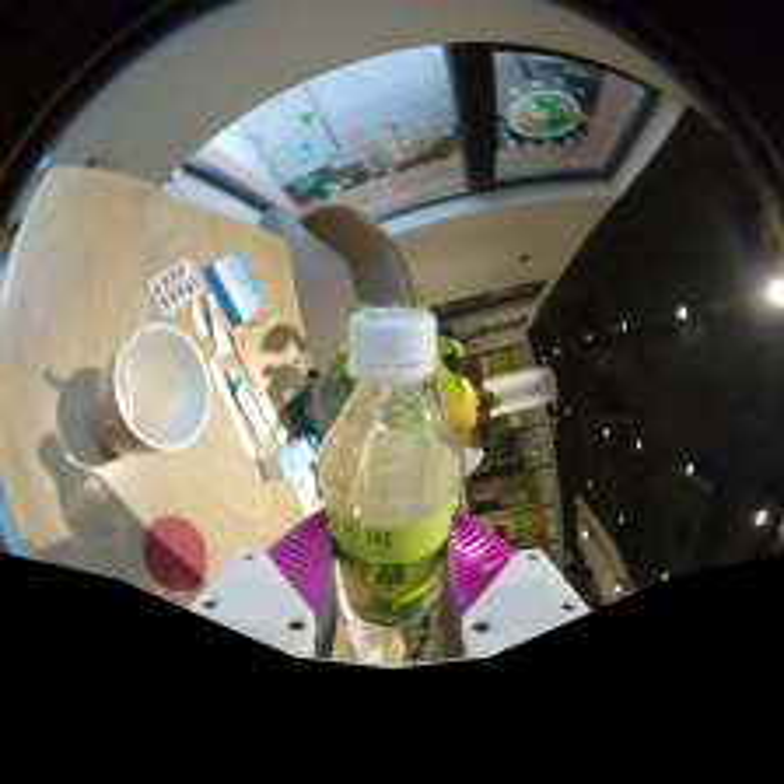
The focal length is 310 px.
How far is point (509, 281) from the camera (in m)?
3.123
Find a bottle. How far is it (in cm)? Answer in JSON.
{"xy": [390, 460], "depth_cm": 9.0}
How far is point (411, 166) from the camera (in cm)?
118.1
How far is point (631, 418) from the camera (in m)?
2.908
